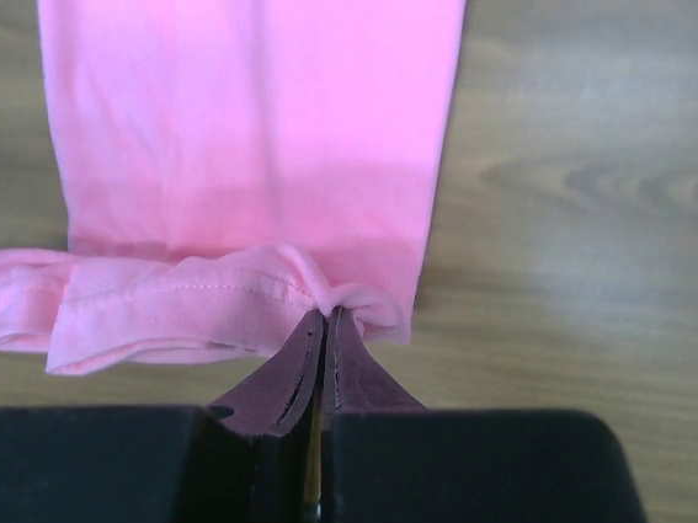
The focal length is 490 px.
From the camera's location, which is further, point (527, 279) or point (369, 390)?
point (527, 279)

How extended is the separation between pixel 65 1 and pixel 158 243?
12.1 cm

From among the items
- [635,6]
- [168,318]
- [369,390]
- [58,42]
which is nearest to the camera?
[369,390]

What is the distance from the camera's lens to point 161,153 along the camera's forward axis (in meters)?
0.237

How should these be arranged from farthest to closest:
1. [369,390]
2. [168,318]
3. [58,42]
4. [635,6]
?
[58,42], [635,6], [168,318], [369,390]

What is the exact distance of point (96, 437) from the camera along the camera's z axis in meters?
0.033

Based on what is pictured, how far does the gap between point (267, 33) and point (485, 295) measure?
6.08 inches

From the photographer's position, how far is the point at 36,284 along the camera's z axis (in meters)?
0.169

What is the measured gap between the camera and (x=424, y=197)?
8.63 inches

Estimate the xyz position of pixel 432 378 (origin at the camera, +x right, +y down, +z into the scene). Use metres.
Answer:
(0.042, 0.058, 0.244)

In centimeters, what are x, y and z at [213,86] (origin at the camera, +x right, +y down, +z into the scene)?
(-6.3, -8.1, 22.4)

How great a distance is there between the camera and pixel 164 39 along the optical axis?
224 millimetres

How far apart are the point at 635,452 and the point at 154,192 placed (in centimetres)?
26.7

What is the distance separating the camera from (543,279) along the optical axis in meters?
0.222

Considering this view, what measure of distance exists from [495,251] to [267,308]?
118mm

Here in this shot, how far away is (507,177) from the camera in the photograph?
8.44 inches

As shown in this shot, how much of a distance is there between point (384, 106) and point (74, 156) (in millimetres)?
161

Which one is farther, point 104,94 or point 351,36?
point 104,94

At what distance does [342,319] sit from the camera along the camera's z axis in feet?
0.441

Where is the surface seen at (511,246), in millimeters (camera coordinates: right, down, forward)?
(74, -7, 221)

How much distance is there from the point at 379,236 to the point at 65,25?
182mm

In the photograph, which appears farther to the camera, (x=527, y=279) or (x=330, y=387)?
(x=527, y=279)

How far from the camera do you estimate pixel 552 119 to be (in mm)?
205
